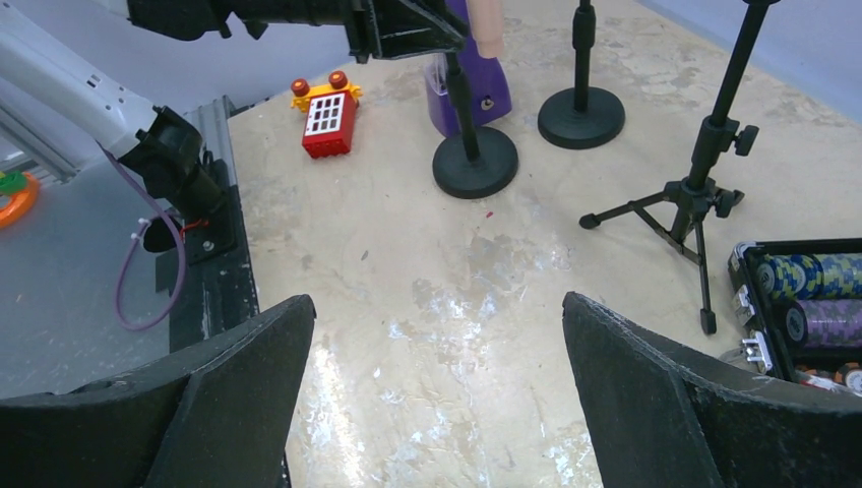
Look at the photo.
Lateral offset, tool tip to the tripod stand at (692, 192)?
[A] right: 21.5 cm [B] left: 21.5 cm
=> A
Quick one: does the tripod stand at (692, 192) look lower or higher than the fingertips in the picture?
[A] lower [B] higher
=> B
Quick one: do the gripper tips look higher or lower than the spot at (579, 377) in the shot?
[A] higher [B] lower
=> A
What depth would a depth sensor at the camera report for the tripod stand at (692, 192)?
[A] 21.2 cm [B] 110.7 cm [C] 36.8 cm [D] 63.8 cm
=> C
